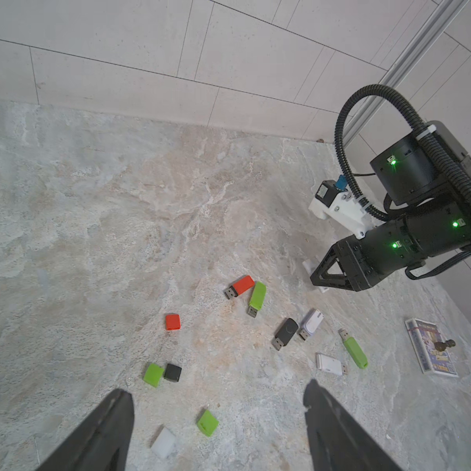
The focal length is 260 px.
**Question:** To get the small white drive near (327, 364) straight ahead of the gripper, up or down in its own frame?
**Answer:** In the gripper's frame, pointing straight at the small white drive near (327, 364) requires the gripper to move down.

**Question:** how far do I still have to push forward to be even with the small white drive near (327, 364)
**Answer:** Around 19.5 cm to go.

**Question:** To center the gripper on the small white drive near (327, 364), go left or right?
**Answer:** Right, no doubt.

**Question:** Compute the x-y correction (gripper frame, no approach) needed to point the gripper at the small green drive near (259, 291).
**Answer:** The gripper should go 5.6 cm right and 14.1 cm down.

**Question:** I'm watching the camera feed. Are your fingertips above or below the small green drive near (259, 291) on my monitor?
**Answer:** In the shot, the fingertips are below the small green drive near (259, 291).

